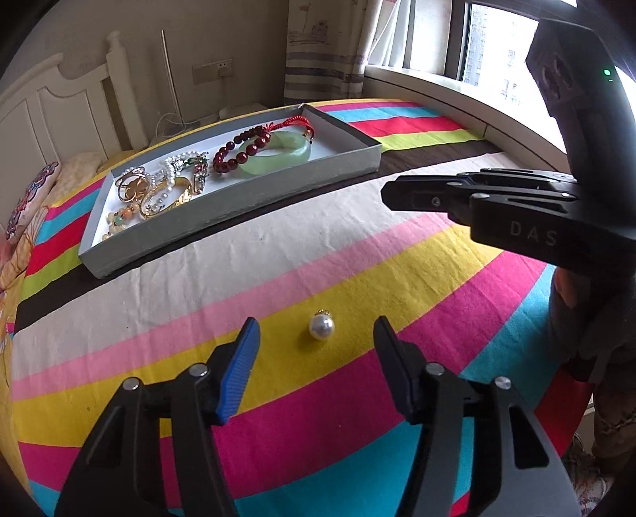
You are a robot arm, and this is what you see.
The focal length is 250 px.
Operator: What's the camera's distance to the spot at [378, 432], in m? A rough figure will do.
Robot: 0.10 m
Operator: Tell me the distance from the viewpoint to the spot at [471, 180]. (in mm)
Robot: 125 mm
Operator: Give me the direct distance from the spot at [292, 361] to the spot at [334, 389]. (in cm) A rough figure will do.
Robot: 3 cm
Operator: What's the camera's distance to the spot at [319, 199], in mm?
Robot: 206 mm
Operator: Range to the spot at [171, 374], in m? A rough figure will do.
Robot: 0.11 m
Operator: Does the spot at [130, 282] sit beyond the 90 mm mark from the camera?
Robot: yes
